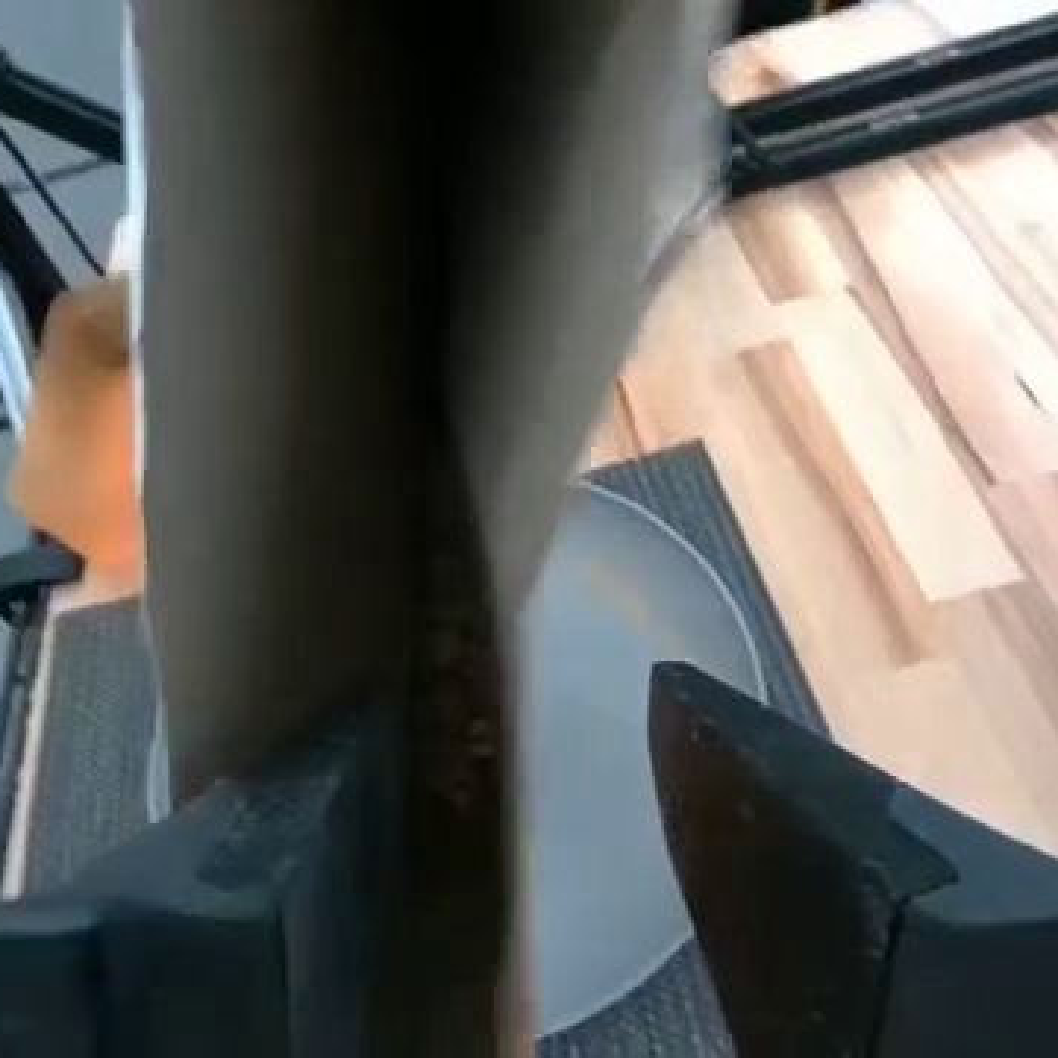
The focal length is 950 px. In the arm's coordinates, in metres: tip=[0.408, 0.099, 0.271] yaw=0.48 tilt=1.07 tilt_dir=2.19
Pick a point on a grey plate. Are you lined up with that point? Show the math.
Grey plate: at (630, 606)
Going straight down, the gripper lands: below the image
Offset right in the image ≈ 0.010 m
Offset up in the image ≈ 0.199 m
Image right, in the arm's axes = (cos(yaw), sin(yaw)) = (cos(0.48), sin(0.48)) = (0.887, 0.462)
Image up, in the arm's axes = (-sin(yaw), cos(yaw)) = (-0.462, 0.887)
Move = offset right × image right + offset up × image up = 0.010 × (0.887, 0.462) + 0.199 × (-0.462, 0.887) = (-0.083, 0.181) m
Target = tip + move = (0.408, 0.099) + (-0.083, 0.181) = (0.325, 0.280) m
Distance to move = √((-0.083)² + 0.181²) = 0.199 m
Lined up (within 0.02 m)? 0.199 ≥ 0.02, so no
